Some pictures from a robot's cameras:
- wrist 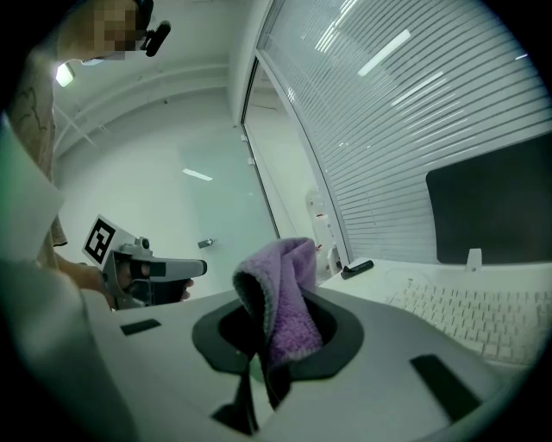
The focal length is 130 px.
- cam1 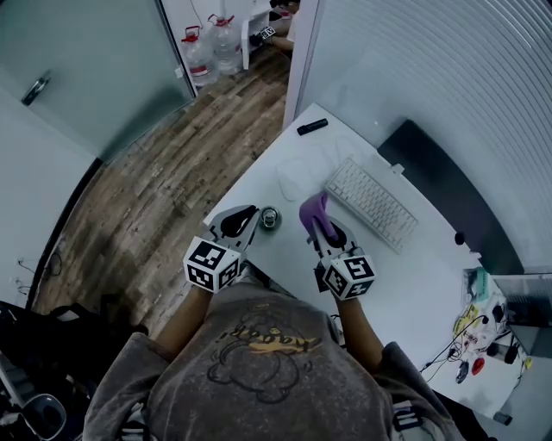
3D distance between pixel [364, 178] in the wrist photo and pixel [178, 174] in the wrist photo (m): 1.85
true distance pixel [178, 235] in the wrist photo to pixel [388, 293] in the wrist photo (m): 1.79
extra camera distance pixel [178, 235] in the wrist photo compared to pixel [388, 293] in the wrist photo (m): 1.05
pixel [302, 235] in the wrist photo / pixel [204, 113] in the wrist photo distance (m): 2.39
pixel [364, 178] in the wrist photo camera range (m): 0.42
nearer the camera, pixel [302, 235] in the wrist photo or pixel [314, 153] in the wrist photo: pixel [314, 153] in the wrist photo
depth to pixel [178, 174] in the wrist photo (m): 1.34
